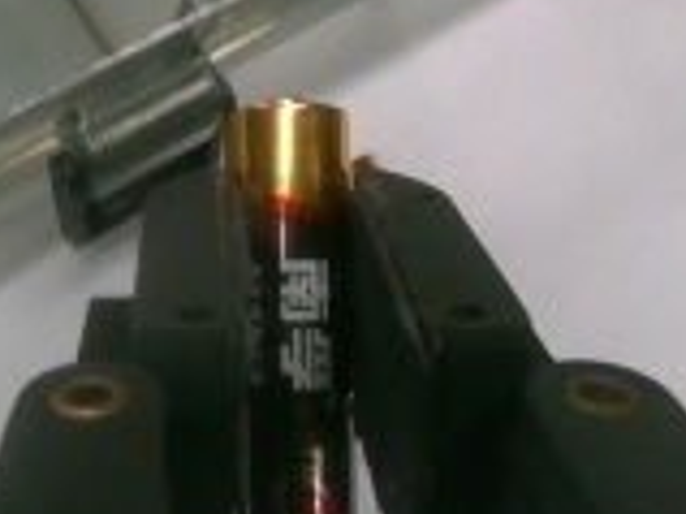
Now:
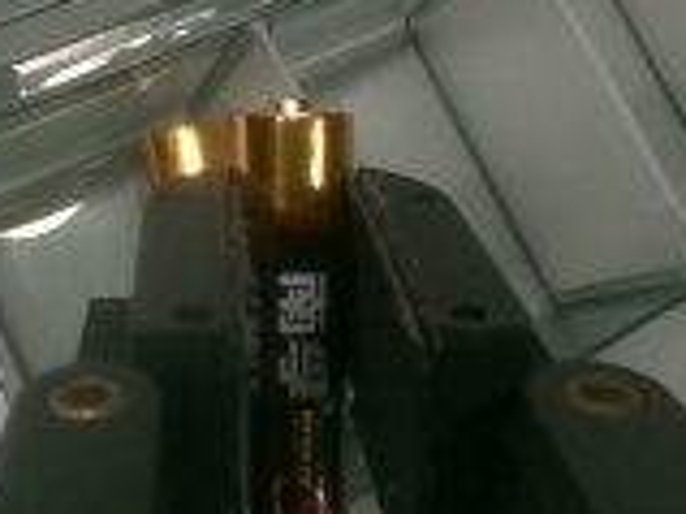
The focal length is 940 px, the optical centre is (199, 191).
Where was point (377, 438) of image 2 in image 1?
on the gripper
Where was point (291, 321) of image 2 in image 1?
moved
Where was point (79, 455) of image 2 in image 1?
on the gripper
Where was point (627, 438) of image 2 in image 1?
on the gripper
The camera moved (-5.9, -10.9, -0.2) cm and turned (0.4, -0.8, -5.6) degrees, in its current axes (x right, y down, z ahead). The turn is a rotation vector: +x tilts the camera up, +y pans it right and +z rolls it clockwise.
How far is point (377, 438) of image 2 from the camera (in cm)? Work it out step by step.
Same point in image 1: it moves with the camera, so can't triangulate
Estimated depth ≈ 8.7 cm
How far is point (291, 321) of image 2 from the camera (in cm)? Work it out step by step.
Same point in image 1: it moved, so can't triangulate
Estimated depth ≈ 9.5 cm
